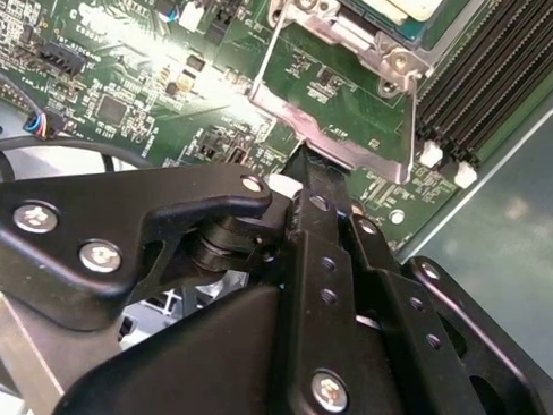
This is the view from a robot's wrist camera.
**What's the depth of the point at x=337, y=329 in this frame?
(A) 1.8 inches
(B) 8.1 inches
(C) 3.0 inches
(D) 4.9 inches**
C

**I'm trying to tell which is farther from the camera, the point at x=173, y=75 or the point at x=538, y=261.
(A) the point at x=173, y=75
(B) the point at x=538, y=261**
A

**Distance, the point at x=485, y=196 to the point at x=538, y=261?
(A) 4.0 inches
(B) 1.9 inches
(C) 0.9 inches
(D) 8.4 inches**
B

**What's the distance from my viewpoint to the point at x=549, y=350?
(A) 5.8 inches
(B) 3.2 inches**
A

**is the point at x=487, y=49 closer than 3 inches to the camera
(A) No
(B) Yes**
A

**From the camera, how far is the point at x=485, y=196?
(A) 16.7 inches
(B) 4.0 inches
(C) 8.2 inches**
C

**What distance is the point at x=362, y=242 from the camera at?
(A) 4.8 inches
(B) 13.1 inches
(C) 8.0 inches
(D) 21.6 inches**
A

